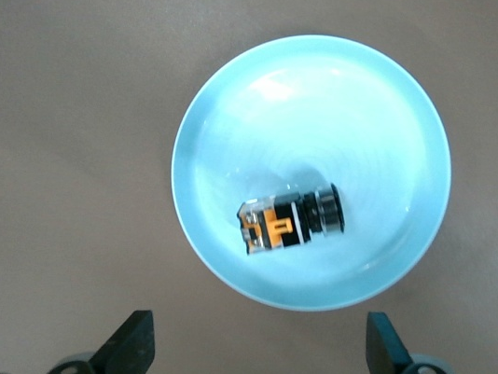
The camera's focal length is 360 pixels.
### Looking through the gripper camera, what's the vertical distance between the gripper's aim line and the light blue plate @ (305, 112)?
Up 4.4 in.

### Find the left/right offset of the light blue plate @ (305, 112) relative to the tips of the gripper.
Right 1.0 in.

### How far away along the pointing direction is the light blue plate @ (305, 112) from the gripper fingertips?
3.6 in.

